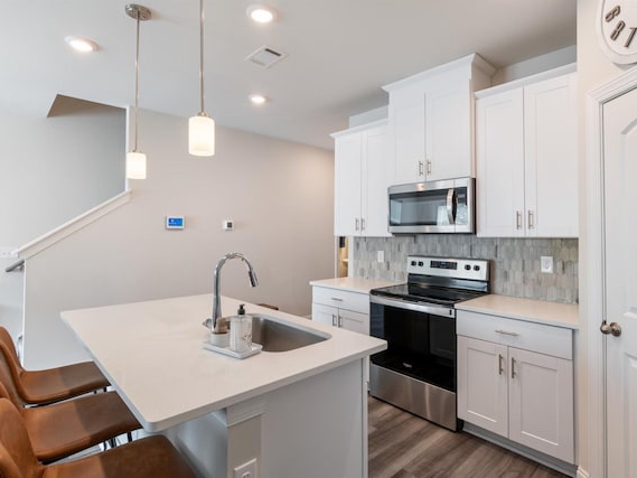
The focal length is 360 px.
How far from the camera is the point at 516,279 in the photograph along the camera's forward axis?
2.61m

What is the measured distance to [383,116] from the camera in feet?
11.7

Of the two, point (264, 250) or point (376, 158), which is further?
point (264, 250)

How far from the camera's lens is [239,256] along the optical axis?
1695 mm

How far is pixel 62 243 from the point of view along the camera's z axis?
3.20 m

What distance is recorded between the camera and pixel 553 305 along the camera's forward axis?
232 cm

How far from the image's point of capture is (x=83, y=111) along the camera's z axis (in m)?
4.12

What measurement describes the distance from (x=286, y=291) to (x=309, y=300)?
0.45 metres

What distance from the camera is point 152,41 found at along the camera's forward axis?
2.36 m

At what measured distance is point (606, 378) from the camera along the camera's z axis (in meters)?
1.69

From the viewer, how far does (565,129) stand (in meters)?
2.15

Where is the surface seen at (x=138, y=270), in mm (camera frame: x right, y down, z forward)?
(-1816, 316, 3609)

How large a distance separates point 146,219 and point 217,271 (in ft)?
7.95

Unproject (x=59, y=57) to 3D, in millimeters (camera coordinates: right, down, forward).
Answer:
(-1844, -1294, 2562)

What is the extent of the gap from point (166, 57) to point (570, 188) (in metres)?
2.84

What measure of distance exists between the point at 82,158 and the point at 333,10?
353 cm

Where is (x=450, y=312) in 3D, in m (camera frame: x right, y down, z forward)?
(0.89, 0.50, 2.39)

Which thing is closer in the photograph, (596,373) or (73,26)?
(596,373)

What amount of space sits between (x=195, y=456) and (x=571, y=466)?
6.69ft

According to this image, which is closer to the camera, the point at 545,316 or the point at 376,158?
the point at 545,316

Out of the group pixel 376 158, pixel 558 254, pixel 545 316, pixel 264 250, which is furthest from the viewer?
pixel 264 250

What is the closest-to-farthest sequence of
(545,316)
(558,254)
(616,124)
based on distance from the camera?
(616,124)
(545,316)
(558,254)

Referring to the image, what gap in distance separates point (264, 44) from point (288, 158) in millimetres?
2515
